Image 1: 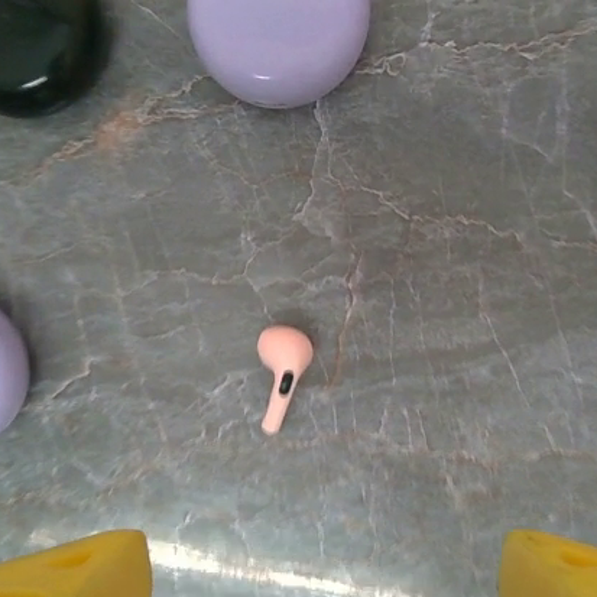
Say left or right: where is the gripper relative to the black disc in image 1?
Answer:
Right
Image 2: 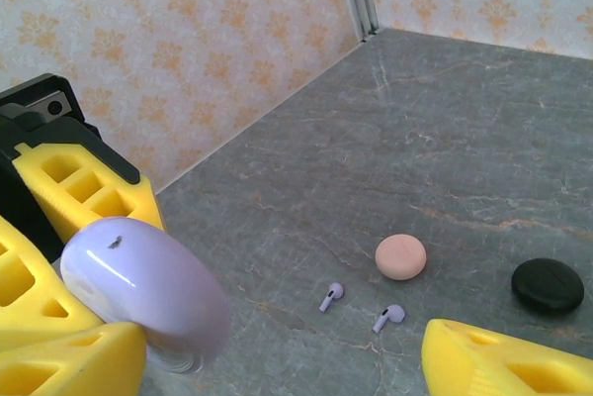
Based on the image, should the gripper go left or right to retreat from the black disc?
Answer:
Left
